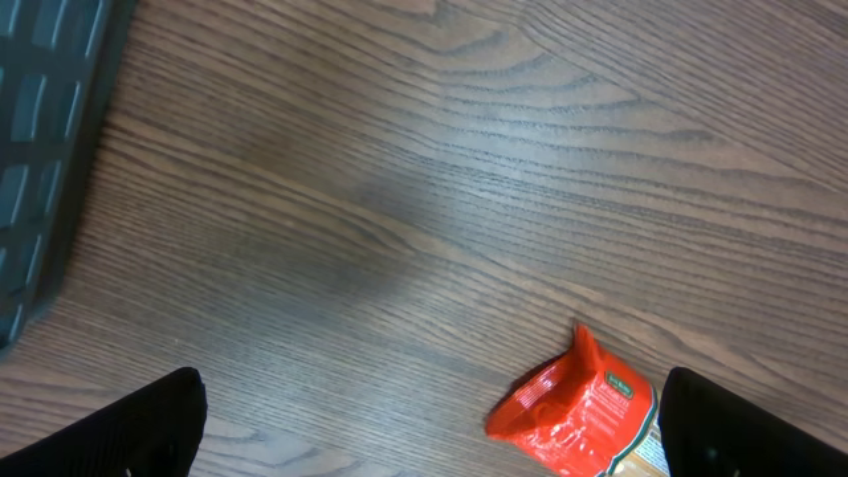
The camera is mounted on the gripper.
Moving forward 300 mm along where it's aimed, does the hand stay short of the packet?
no
Operator here: in the gripper camera, should I jog up or down to aim at the packet?
down
how much left or right till im lined up with the packet
Give it in millimeters.
right 94 mm
